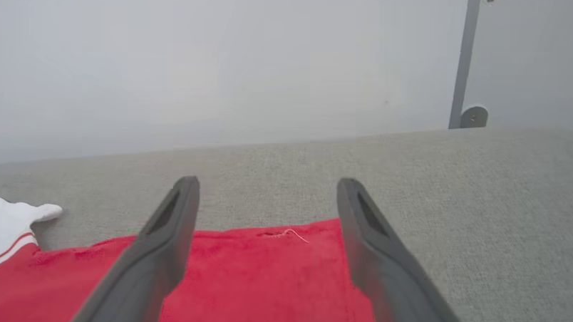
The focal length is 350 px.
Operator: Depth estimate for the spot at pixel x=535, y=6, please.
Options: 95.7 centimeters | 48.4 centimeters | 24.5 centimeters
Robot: 48.4 centimeters
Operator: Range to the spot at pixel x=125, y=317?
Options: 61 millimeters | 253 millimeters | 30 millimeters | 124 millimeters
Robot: 61 millimeters
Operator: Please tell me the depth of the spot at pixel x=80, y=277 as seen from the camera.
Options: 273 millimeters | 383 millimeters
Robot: 273 millimeters
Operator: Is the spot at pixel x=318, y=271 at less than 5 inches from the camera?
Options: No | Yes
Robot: No
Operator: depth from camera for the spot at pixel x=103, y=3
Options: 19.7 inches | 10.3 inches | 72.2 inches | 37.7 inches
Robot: 19.7 inches
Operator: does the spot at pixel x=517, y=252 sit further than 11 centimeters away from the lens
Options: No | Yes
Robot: Yes
